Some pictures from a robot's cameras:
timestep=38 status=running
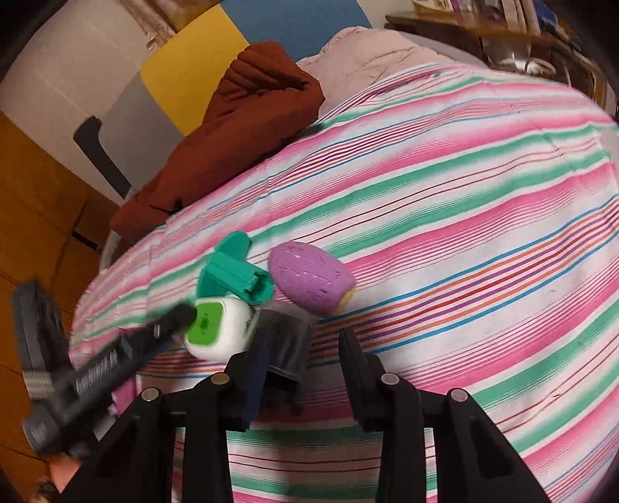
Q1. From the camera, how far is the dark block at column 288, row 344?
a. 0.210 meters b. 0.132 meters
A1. b.

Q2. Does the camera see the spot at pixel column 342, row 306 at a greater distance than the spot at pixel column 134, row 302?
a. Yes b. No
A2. b.

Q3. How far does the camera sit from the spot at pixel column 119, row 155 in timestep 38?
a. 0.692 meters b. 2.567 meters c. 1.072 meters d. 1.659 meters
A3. a.

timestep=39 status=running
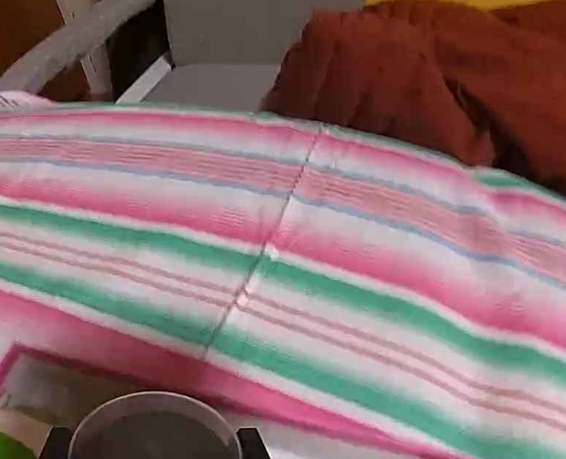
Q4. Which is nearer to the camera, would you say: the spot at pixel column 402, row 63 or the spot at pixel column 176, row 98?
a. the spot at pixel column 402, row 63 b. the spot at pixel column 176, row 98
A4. a.

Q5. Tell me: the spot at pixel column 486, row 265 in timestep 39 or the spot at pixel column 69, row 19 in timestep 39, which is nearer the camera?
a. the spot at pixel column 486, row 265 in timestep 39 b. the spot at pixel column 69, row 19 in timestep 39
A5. a.

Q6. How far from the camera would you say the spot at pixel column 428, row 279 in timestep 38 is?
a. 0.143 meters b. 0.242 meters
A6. a.

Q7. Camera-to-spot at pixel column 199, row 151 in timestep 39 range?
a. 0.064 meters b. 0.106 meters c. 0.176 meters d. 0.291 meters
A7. d.

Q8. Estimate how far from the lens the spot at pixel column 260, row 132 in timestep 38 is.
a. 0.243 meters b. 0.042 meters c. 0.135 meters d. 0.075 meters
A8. a.

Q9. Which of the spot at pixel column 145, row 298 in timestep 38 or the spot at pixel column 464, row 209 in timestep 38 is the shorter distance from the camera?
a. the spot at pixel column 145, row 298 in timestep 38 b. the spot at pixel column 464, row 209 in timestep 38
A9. b.

